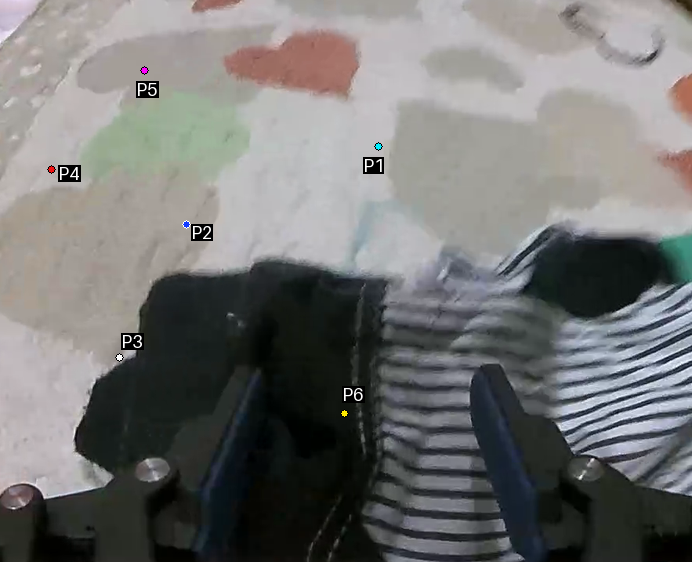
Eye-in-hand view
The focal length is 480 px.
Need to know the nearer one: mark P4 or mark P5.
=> mark P4
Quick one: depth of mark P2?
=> ~0.209 m
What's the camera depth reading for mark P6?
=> ~0.119 m
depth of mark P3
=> ~0.169 m
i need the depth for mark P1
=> ~0.245 m
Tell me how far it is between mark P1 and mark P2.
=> ~0.106 m
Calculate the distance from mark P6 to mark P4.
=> ~0.217 m
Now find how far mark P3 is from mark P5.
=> ~0.213 m
